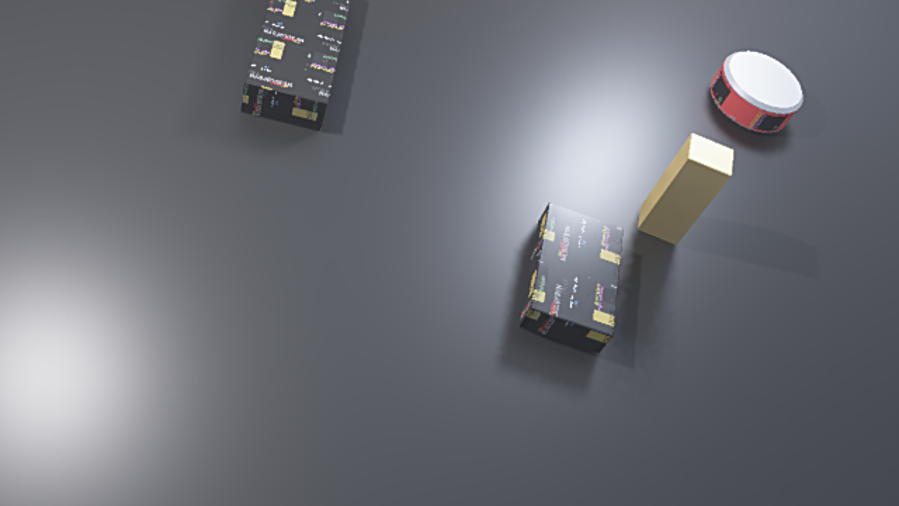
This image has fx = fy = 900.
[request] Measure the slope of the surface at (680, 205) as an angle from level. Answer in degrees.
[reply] 90
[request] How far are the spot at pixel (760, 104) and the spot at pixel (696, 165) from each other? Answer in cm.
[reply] 21
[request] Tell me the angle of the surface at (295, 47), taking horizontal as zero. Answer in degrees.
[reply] 0
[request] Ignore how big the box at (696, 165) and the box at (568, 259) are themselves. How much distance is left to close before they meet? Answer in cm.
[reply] 4
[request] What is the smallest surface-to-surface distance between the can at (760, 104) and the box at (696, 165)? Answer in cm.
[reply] 16
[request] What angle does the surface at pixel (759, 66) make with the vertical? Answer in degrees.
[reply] 90
